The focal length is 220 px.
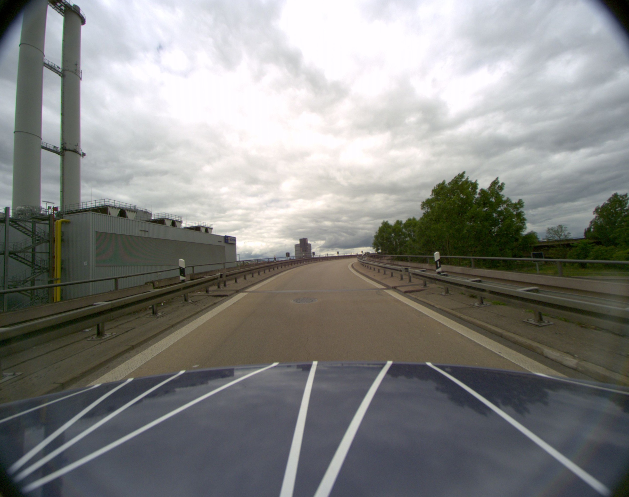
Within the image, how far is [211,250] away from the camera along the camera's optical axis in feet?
180

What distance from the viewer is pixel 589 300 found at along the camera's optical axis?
3.84 metres

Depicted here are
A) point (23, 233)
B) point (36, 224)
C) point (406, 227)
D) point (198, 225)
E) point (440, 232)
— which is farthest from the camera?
point (198, 225)

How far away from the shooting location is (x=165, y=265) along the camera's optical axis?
1651 inches

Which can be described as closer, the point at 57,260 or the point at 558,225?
the point at 57,260

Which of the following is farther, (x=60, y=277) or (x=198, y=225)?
(x=198, y=225)

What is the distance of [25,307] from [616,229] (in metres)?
110

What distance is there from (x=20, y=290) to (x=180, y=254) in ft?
67.0

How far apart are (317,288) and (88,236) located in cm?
3832

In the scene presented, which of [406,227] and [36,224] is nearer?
[406,227]

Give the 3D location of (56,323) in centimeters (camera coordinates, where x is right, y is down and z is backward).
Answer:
(-485, 136, -413)

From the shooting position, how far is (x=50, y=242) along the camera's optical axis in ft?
101

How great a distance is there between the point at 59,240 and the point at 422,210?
4590 cm

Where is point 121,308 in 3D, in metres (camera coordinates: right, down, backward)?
(-4.02, 1.18, -4.57)

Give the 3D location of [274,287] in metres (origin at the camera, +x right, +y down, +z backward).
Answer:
(-1.95, 1.72, -10.47)

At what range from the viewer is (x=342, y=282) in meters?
12.3

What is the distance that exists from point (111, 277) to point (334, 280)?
3755 centimetres

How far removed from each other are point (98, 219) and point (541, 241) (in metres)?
103

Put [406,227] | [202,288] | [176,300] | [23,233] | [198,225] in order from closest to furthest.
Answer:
[176,300] < [202,288] < [406,227] < [23,233] < [198,225]

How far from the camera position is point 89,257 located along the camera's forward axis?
30.9 metres

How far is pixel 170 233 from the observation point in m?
43.7

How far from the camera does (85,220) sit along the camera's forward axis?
103 feet

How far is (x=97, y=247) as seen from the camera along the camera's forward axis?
3154 centimetres
